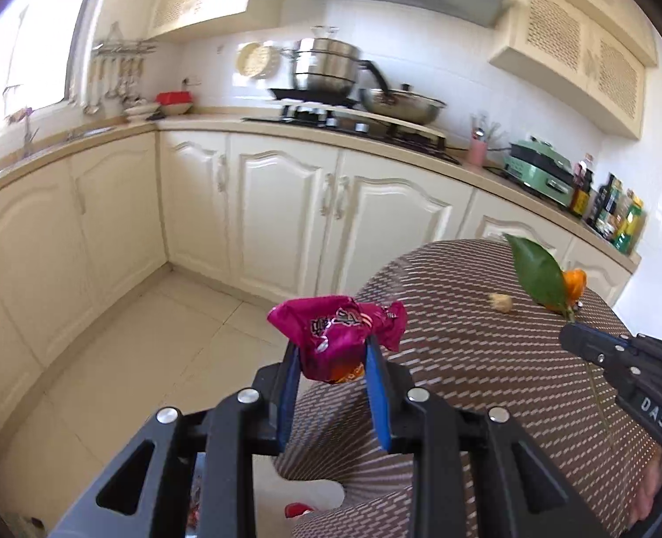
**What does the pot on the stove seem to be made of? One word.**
Metal

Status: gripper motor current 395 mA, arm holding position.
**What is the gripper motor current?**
395 mA

**Give me the range from the camera to the spot at pixel x=286, y=482. In meters, please.**
Around 0.596 meters.

**Is it the case that the crumpled magenta wrapper at x=338, y=334 lies farther from the camera than the spot at pixel x=257, y=289? Reply YES or NO.**
NO.

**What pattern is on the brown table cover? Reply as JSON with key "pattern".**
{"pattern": "rows of small light dashes"}

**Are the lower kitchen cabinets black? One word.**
No

